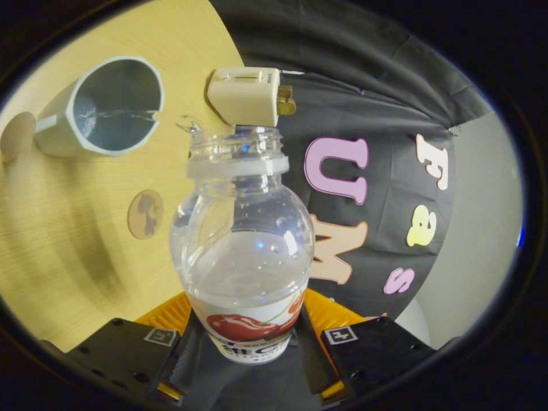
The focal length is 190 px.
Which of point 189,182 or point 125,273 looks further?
point 189,182

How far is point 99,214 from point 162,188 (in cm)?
14.8

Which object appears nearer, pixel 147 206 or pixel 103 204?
pixel 103 204

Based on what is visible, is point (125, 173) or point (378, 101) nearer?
point (125, 173)

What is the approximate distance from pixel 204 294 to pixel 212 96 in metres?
0.44

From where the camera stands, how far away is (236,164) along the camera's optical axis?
0.218 feet

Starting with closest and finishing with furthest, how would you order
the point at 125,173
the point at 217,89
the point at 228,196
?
the point at 228,196 < the point at 125,173 < the point at 217,89

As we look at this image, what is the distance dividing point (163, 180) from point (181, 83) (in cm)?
22.3

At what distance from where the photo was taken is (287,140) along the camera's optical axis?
0.78 metres

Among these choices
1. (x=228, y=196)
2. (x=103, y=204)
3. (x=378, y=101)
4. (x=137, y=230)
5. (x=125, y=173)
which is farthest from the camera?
(x=378, y=101)

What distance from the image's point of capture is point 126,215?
0.20 metres

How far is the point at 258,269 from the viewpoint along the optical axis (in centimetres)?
7.0

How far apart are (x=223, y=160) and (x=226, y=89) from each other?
0.39 meters

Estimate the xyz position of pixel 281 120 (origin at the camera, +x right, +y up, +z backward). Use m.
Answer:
(0.042, 0.448, -0.776)

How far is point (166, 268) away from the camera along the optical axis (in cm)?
32.4

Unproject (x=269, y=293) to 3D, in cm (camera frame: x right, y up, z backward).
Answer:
(-0.1, -4.1, -6.9)

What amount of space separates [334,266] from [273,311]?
84.2cm

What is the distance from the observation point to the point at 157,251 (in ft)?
0.94

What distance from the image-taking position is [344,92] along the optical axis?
2.426 ft

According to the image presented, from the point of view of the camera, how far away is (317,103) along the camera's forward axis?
76.0cm

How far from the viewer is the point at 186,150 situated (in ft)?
1.15

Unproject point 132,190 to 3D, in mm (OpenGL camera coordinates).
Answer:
(-194, 27, -206)

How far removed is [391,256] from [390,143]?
0.65m
